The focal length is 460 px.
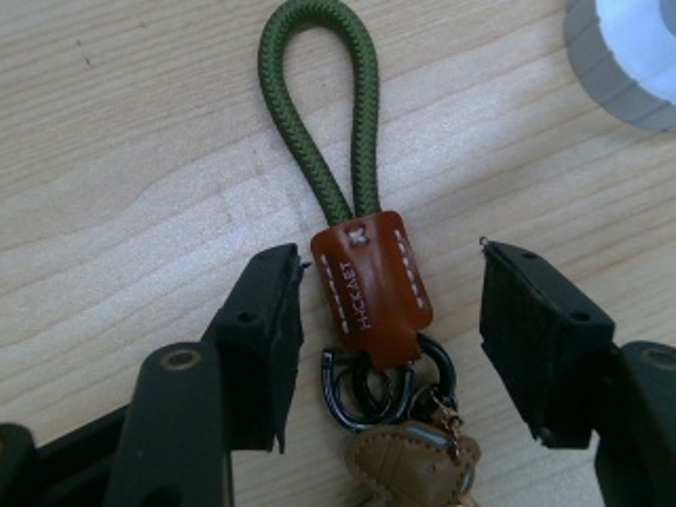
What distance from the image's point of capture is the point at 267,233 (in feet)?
0.424

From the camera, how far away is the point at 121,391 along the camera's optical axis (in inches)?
5.04

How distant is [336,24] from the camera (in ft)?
0.415

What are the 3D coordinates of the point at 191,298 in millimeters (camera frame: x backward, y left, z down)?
(-129, 41, 13)

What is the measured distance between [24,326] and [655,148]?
0.612ft

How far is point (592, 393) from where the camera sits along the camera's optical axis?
2.84 inches

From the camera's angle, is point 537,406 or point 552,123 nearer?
point 537,406

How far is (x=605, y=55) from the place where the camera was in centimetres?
11.9

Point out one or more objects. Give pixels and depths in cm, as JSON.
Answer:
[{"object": "keychain", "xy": [370, 284], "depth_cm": 11.7}]

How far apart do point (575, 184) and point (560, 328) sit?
2.99 inches

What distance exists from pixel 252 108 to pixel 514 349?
0.094m

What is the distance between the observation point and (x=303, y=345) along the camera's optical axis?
128 mm

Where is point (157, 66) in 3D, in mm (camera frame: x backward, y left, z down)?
(-130, 51, -53)

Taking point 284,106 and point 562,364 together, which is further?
point 284,106

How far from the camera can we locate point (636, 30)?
0.386 feet

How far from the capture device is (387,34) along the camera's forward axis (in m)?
0.131

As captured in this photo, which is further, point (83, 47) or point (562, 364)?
point (83, 47)

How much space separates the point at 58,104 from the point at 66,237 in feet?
0.124
